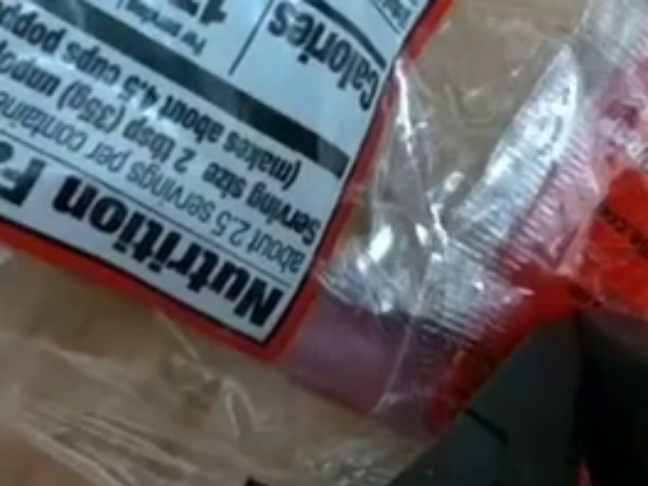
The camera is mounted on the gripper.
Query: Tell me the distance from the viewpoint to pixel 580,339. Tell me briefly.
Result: In this image, the depth of pixel 580,339 is roughly 3.6 inches.
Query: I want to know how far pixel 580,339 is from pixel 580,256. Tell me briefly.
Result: The Euclidean distance from pixel 580,339 to pixel 580,256 measures 0.5 inches.
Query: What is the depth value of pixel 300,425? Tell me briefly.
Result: The z-distance from the camera to pixel 300,425 is 3.8 inches.
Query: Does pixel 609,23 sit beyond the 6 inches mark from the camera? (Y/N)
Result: N.
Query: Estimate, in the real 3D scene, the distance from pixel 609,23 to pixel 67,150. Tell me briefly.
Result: The estimated distance from pixel 67,150 to pixel 609,23 is 2.7 inches.
